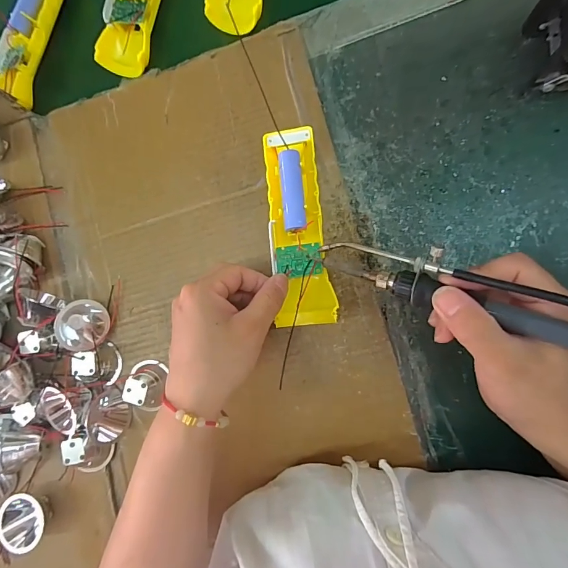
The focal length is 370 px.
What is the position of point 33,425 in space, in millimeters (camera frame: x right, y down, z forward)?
(-217, 122, 314)

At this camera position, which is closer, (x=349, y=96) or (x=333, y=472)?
(x=333, y=472)

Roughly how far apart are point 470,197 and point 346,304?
13.1 cm

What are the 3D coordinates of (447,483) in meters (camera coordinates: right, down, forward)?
(0.108, 0.132, 0.250)

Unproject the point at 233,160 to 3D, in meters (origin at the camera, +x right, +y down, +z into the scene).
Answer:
(-0.045, -0.110, 0.321)

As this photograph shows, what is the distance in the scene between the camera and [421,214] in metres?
0.304

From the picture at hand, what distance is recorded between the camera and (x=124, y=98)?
0.332 metres

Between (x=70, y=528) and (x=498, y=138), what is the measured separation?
480 millimetres

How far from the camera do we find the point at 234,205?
0.322 m

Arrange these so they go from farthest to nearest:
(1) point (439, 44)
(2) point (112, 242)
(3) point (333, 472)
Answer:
1. (2) point (112, 242)
2. (1) point (439, 44)
3. (3) point (333, 472)

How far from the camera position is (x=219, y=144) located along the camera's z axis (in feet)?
1.056

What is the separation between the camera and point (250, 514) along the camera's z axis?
0.266 metres

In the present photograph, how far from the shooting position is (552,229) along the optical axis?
0.288m

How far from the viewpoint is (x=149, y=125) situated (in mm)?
329

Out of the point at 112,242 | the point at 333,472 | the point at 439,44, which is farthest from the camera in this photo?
the point at 112,242

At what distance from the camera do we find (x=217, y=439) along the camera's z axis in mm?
316

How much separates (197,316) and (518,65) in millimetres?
308

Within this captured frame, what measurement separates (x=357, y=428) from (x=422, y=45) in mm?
317

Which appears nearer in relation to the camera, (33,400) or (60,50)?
(33,400)

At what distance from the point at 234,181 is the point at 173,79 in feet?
0.360

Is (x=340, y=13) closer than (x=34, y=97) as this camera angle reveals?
Yes

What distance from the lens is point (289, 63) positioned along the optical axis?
1.009ft

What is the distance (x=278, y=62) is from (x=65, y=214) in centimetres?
24.0
